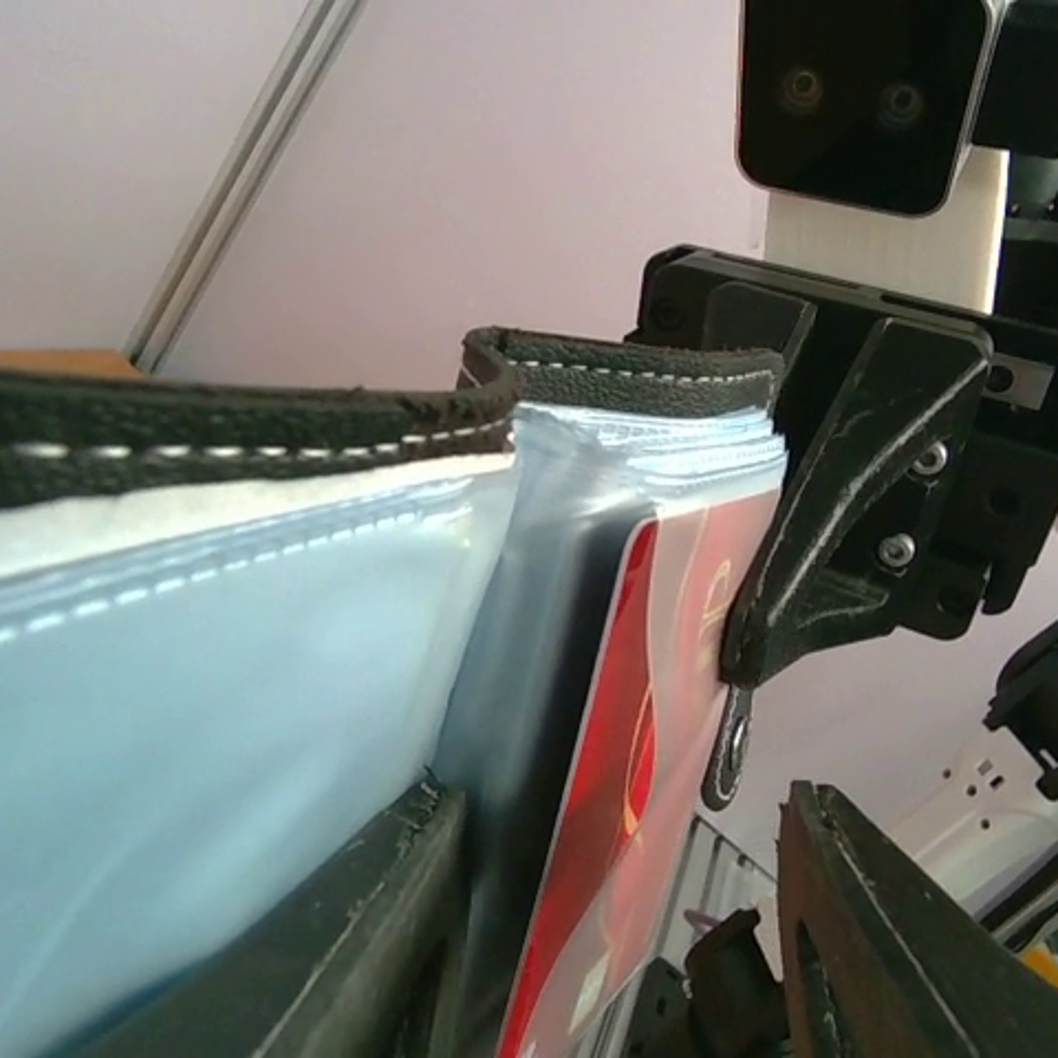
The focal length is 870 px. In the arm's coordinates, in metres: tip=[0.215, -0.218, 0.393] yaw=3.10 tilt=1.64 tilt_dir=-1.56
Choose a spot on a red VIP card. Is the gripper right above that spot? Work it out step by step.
Red VIP card: at (655, 695)
Going straight down, the gripper lands at: (614, 837)
Offset right in the image: about -0.004 m
Offset up in the image: about 0.008 m
Image right, in the arm's axes = (cos(yaw), sin(yaw)) = (cos(3.10), sin(3.10)) = (-0.999, 0.042)
Image up, in the arm's axes = (-sin(yaw), cos(yaw)) = (-0.042, -0.999)
Move = offset right * image right + offset up * image up = -0.004 * (-0.999, 0.042) + 0.008 * (-0.042, -0.999) = (0.004, -0.008) m
New position = tip + move = (0.215, -0.218) + (0.004, -0.008) = (0.219, -0.226) m
Length of the move = sqrt(0.004^2 + (-0.008)^2) = 0.009 m
Lined up (within 0.02 m)? 0.009 < 0.02, so yes
